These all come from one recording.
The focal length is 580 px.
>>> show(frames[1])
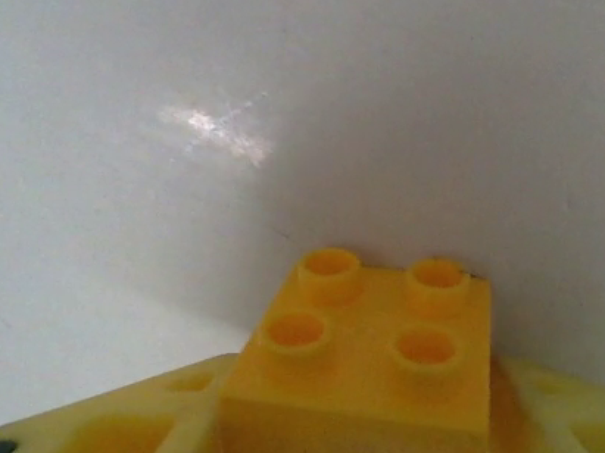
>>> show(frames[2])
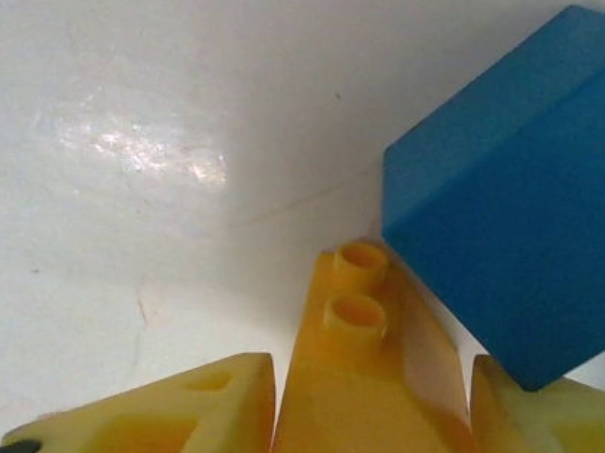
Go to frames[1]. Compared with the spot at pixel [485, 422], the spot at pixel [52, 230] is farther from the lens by 4.5 cm.
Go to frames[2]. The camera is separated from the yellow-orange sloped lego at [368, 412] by 8.2 cm.
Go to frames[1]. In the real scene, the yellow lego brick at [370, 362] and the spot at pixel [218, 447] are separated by 2.1 cm, point to point.
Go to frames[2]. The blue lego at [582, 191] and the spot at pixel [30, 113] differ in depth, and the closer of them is the blue lego at [582, 191].
